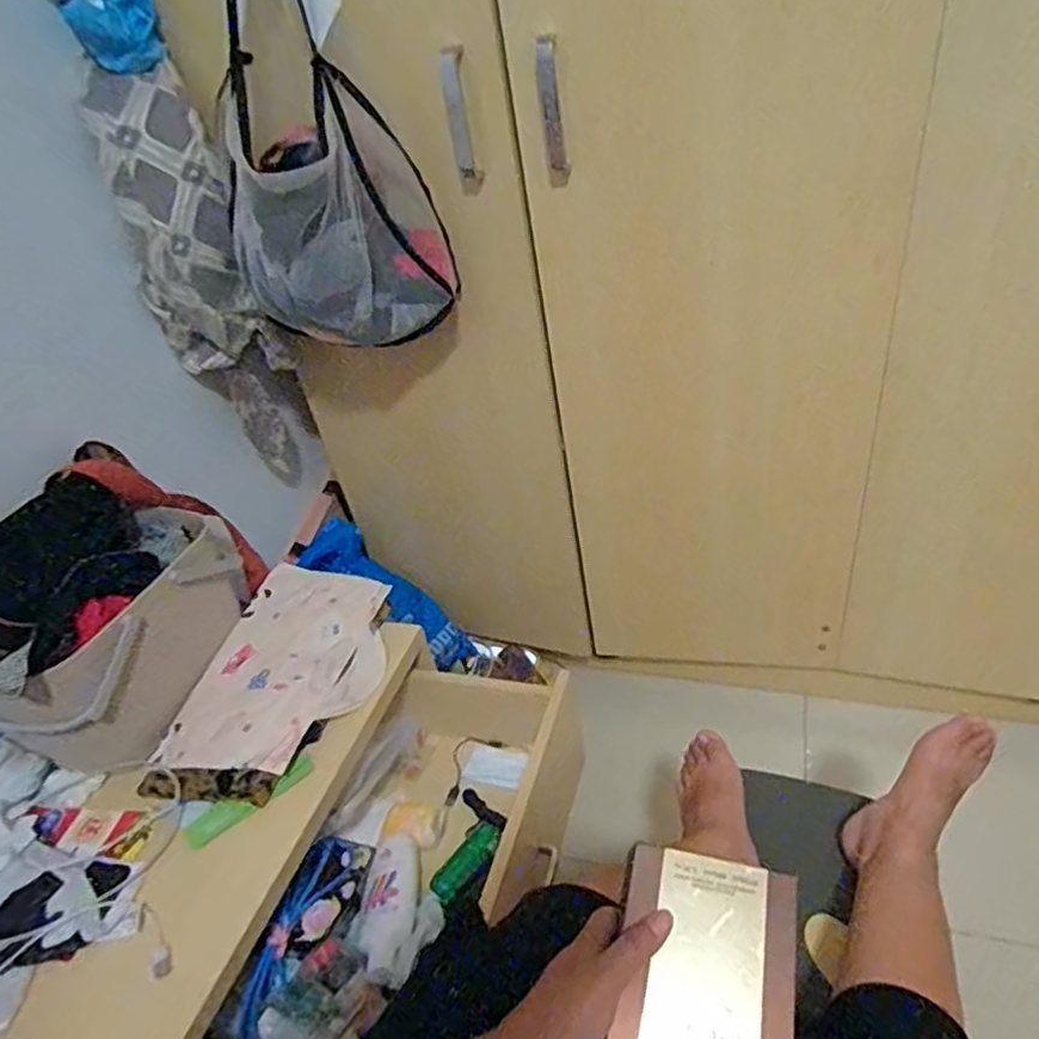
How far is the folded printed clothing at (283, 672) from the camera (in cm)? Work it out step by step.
Edges: (150, 768), (386, 588)
True size ≈ 35.6 cm
Size in pixels = √((386 - 150)² + (768 - 588)²) = 297 px
Focal length ≈ 700 px
Distance from the camera = focal length × true size / size in pixels = 700 × 35.6 / 297 = 83.9 cm
